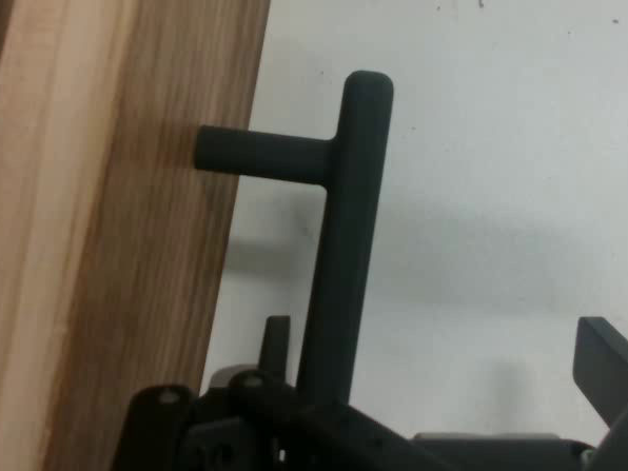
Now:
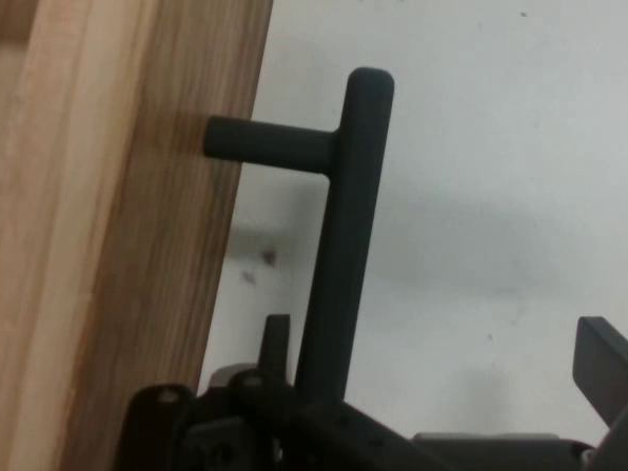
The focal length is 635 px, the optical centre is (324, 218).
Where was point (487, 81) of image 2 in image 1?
[579, 94]
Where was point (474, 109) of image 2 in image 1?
[567, 123]
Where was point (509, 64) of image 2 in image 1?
[603, 75]
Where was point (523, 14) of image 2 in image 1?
[615, 21]
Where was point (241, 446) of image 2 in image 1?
moved
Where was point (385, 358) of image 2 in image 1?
[478, 394]
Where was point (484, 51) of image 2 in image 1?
[575, 61]
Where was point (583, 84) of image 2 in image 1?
out of view
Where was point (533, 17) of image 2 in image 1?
[627, 25]
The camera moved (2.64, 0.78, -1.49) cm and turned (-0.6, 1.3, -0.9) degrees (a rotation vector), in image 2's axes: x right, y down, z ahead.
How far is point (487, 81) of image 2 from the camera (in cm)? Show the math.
Same point in image 1: (579, 94)
Lens distortion: small
Without the rotation = (579, 94) rotated by (0.6, -1.3, 0.9) degrees = (565, 92)
Parallax in x = 565 - 487 = 78 px
Pixels from centre = 565 - 324 = 241 px
Depth = (focal length * move right - pixels from centre * move ahead) / parallax = (635 * 2.64 - 241 * (-1.49)) / 78 = (1676.4 - (-359.09)) / 78 = 2035.49 / 78 = 26.1 cm
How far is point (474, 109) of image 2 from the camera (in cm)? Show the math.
Same point in image 1: (567, 123)
Lens distortion: small
Without the rotation = (567, 123) rotated by (0.6, -1.3, 0.9) degrees = (552, 121)
Parallax in x = 552 - 474 = 78 px
Pixels from centre = 552 - 324 = 228 px
Depth = (focal length * move right - pixels from centre * move ahead) / parallax = (635 * 2.64 - 228 * (-1.49)) / 78 = (1676.4 - (-339.72)) / 78 = 2016.12 / 78 = 25.8 cm
